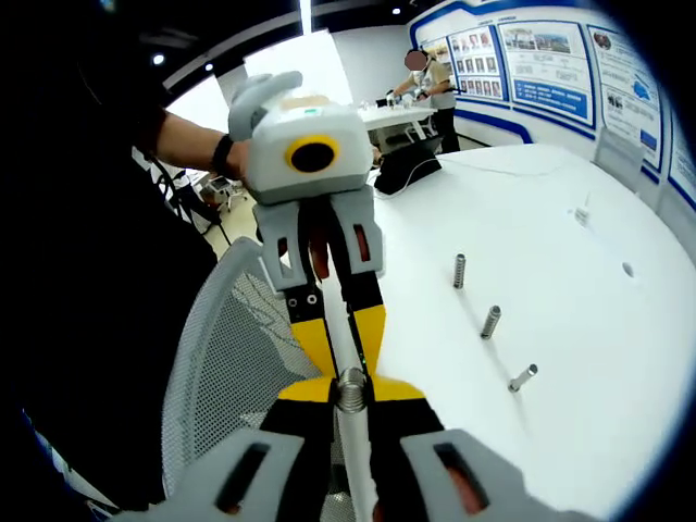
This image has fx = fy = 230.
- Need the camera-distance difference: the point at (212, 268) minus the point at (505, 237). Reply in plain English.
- Approximately -8.8 centimeters.
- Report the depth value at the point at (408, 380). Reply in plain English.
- 24.0 centimeters.
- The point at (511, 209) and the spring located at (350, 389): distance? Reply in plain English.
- The distance is about 50.0 centimeters.
